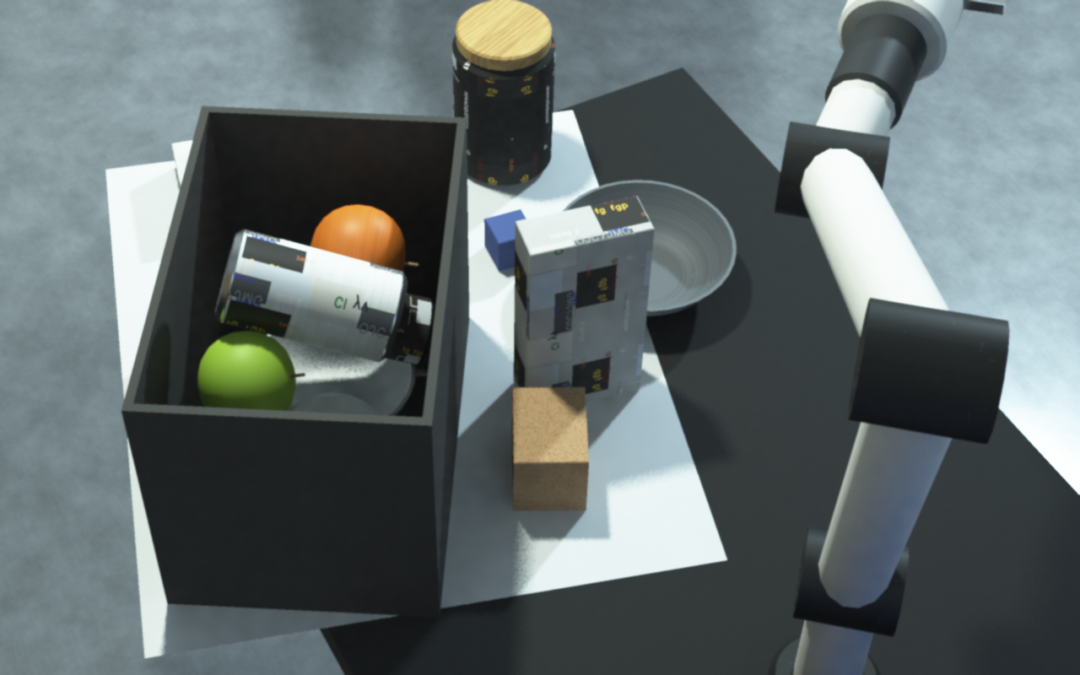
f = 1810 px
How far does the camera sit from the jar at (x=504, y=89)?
Its depth is about 1.55 meters.
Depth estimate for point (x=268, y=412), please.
It's about 1.17 meters away.
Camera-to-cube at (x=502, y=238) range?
Approximately 1.54 meters.
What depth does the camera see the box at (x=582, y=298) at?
Close to 1.37 meters.
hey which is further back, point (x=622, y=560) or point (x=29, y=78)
It would be point (x=29, y=78).
